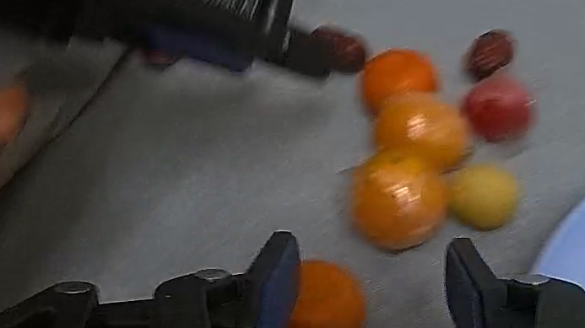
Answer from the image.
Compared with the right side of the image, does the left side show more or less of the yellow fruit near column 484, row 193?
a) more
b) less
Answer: b)
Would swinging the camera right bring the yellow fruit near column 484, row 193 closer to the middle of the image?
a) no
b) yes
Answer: b)
